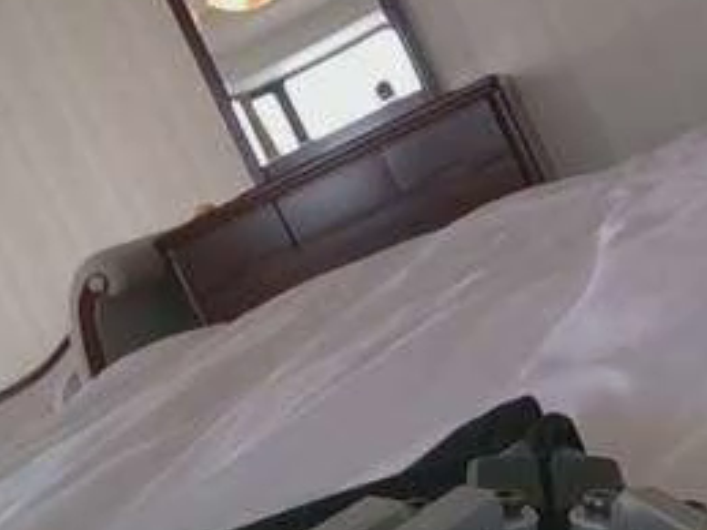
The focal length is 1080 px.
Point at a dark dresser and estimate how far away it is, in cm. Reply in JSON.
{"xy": [459, 151], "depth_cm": 308.6}
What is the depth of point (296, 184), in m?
3.162
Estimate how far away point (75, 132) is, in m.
3.700
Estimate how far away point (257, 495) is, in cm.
50.0
